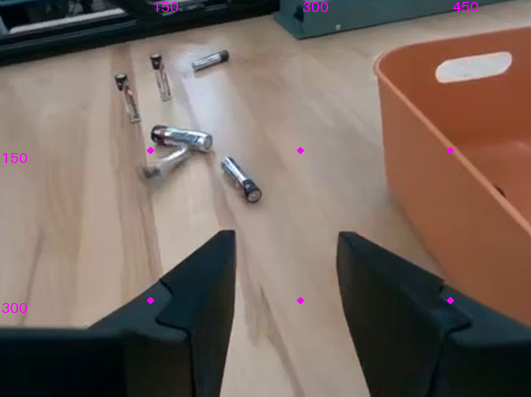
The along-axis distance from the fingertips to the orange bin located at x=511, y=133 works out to 15.7 cm.
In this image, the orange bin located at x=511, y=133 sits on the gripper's right.
